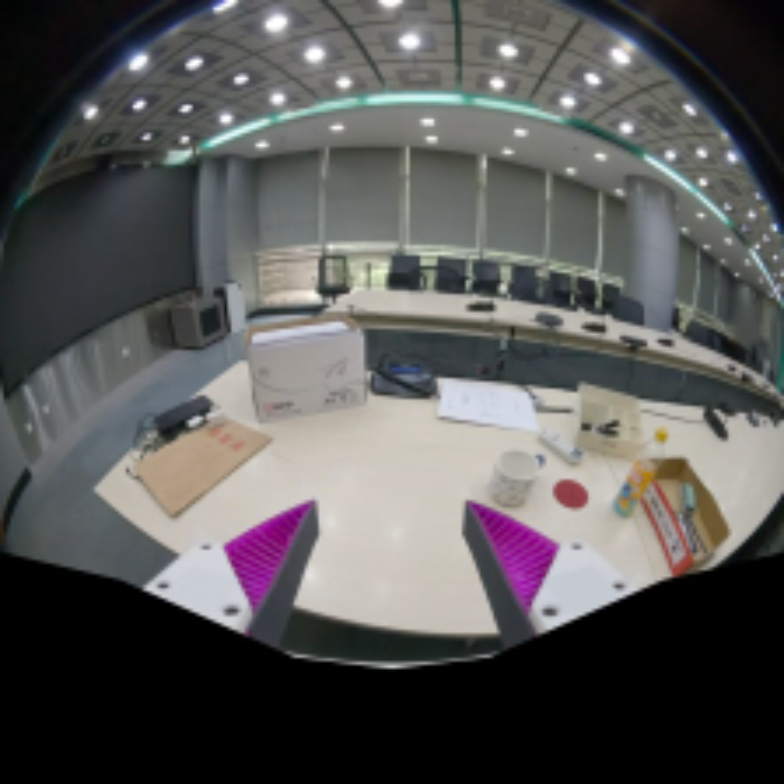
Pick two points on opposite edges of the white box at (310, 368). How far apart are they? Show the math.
Physical span ≈ 30.2 cm
Endpoints: (250, 376), (361, 362)
Apparent span = sqrt((361 - 250)^2 + (376 - 362)^2) = 112 px
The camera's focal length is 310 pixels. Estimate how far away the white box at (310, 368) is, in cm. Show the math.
Distance = focal length * physical span / apparent span = 310 * 30.2 / 112 = 83.6 cm
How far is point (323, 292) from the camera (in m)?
4.55
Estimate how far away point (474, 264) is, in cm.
484.3
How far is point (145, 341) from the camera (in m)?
2.91
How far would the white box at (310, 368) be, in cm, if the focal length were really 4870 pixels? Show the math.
Distance = focal length * physical span / apparent span = 4870 * 30.2 / 112 = 1313.2 cm
